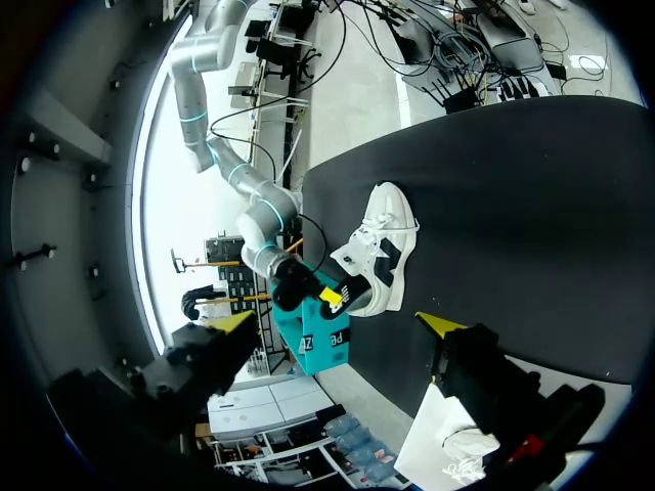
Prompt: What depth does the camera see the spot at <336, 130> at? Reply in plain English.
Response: 2.10 meters or so.

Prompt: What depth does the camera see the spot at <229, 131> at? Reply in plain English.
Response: 2.77 meters or so.

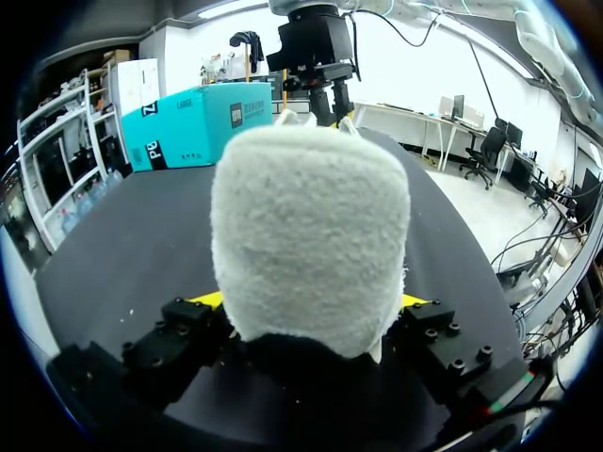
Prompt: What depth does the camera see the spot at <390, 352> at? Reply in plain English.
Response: 0.09 meters or so.

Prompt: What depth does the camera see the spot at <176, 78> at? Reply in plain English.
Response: 2.12 meters or so.

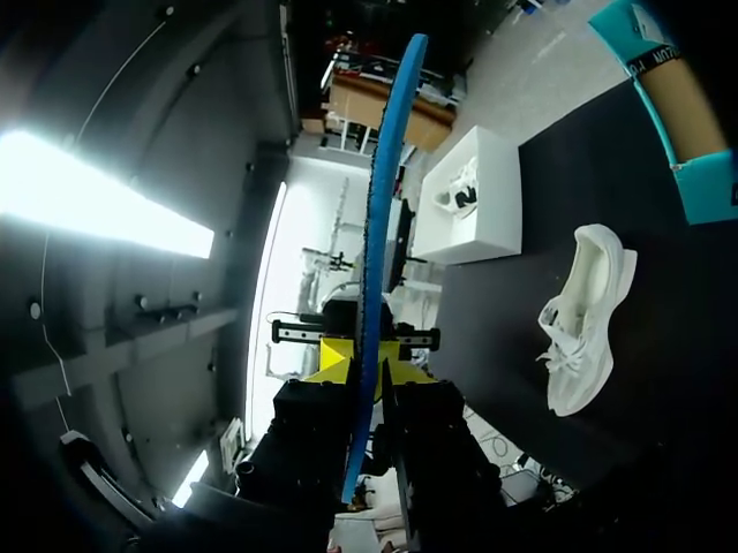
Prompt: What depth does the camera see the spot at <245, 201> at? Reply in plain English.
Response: 4.54 meters or so.

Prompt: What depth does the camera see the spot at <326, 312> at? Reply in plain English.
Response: 0.21 meters or so.

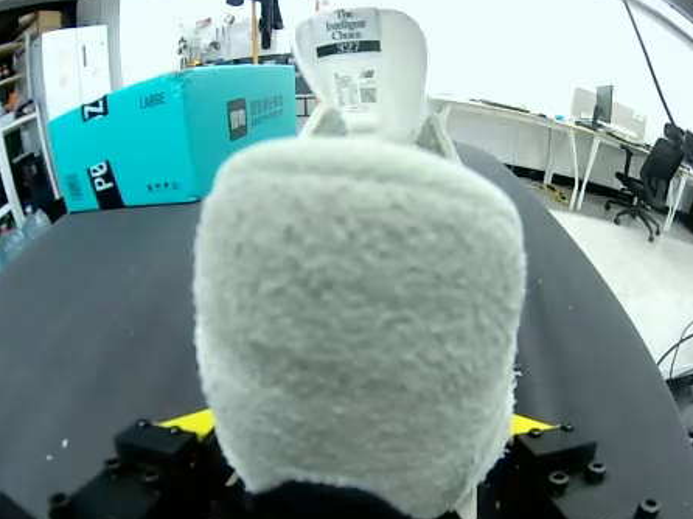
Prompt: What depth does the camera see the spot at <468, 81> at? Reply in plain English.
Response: 2.53 meters or so.

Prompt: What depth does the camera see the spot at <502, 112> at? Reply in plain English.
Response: 2.19 meters or so.

